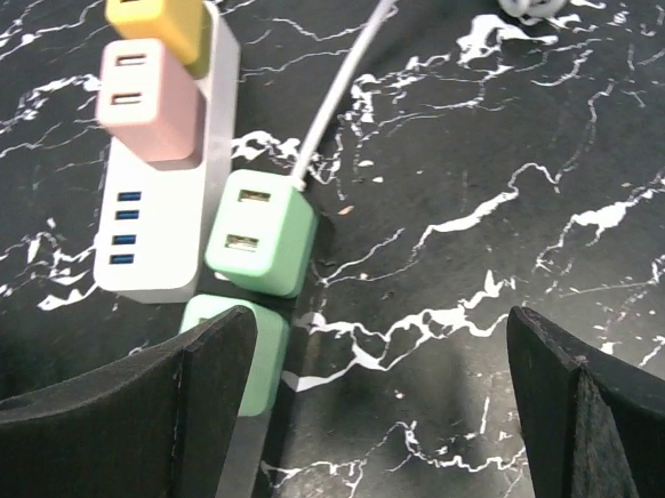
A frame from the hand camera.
**Question:** Moving the center of a region of interest from the yellow plug at 155,7 over to the light green plug at 263,231, is the horizontal move to the right or left?
**Answer:** Right.

**Question:** In a per-half count of items, which half's total, right or left, does the white power strip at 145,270 not add to?
**Answer:** Right.

**Question:** Which way in the image would the light green plug at 263,231 need to slide to cover the yellow plug at 155,7, left or right?
**Answer:** Left.

**Question:** If you crop this photo a little at a time from the top edge, which of the white power strip or the yellow plug at 155,7 gets cut off first?
**Answer:** The yellow plug.

